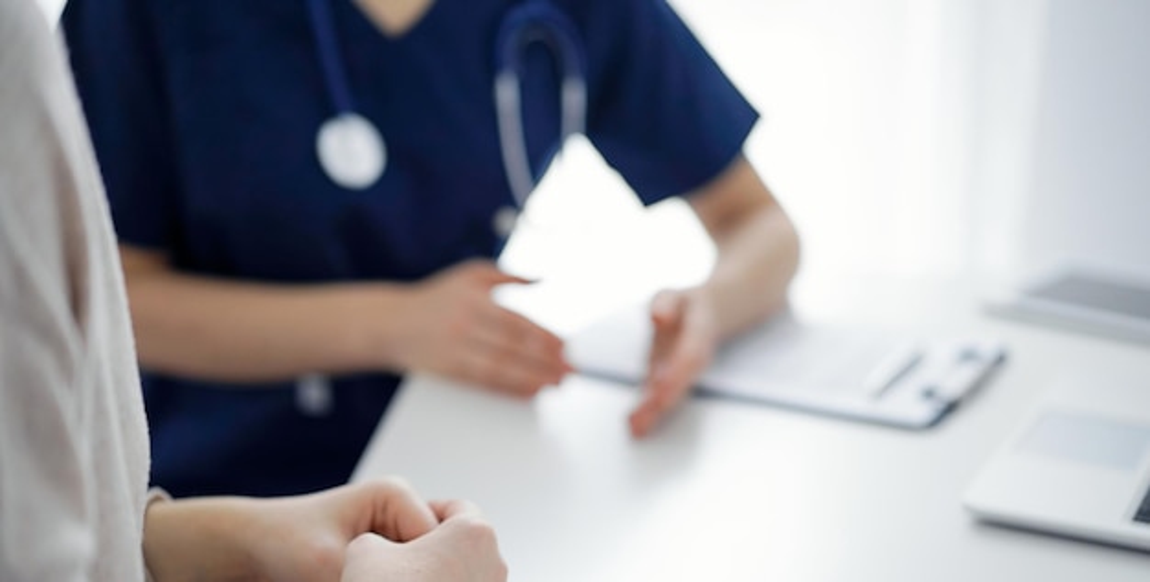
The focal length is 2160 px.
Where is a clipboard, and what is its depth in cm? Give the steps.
Location: (811, 368)
Edge pixels: (568, 346), (983, 382)
Size in the image = √((983 - 568)² + (382 - 346)²) = 417 px
Real size ≈ 25.9 cm
Distance = focal length · real size / size in the image = 2160 · 25.9 / 417 = 134.2 cm
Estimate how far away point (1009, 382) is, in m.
1.329
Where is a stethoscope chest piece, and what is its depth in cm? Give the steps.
Location: (351, 151)
Edge pixels: (329, 120), (372, 184)
Size in the image = √((372 - 329)² + (184 - 120)²) = 77 px
Real size ≈ 5.1 cm
Distance = focal length · real size / size in the image = 2160 · 5.1 / 77 = 143.1 cm
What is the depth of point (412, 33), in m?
1.465
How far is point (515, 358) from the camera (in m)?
1.323
